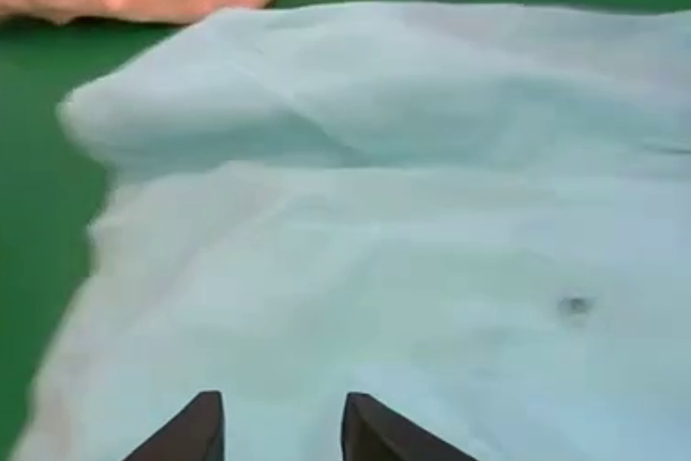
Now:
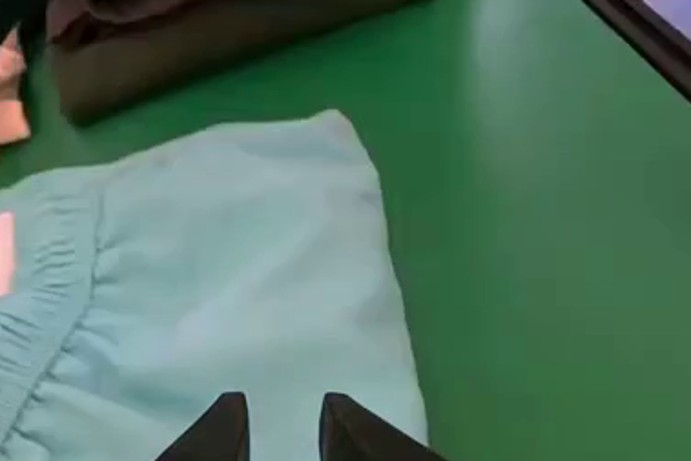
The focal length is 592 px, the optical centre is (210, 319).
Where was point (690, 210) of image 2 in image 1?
out of view
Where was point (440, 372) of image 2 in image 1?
out of view
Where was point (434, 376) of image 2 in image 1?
out of view
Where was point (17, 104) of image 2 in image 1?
out of view
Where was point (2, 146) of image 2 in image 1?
out of view
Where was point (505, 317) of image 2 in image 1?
out of view
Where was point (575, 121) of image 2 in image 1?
out of view
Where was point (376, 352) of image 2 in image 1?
out of view
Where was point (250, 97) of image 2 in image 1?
out of view
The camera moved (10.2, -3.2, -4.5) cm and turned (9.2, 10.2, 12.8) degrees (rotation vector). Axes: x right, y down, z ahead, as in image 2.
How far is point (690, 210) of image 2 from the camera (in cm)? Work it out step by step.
Same point in image 1: out of view, so can't triangulate
Depth ≈ 24.9 cm
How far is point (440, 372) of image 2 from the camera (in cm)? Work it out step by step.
Same point in image 1: out of view, so can't triangulate
Depth ≈ 24.3 cm
